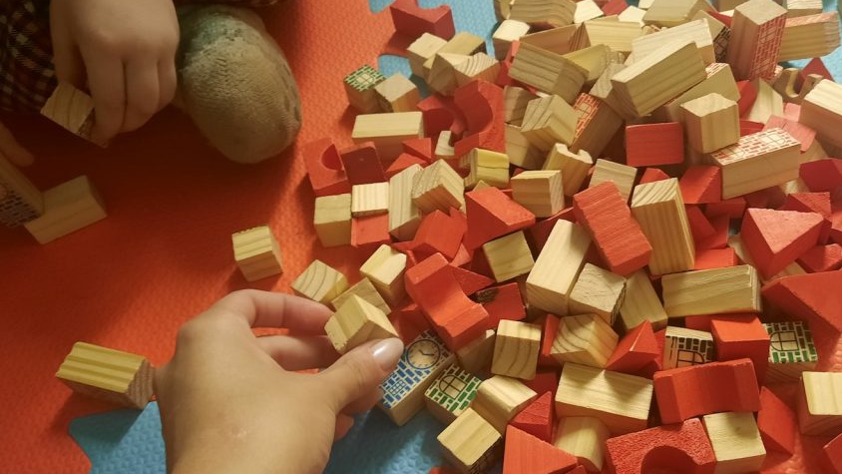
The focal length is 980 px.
Operator: How long is the natural wood block at (711,292) please?
Robot: Approximately 4.6cm.
Operator: Estimate the natural wood block at (711,292)'s real width, not how big it looks in the image.
Robot: roughly 2.1cm
Operator: How far is the natural wood block at (711,292) from me, looking through this camera?
Robot: Looks like 47.4cm.
Operator: Measured side to side, is the red wooden block at (661,452) larger than 2cm? Return a boolean.
Robot: True
Operator: Between the red wooden block at (661,452) and the natural wood block at (711,292), how far is it?
Robot: Estimated: 8.3cm.
Operator: Tell me the distance from the viewpoint to the red wooden block at (661,452).
Robot: About 44.8cm from the camera.
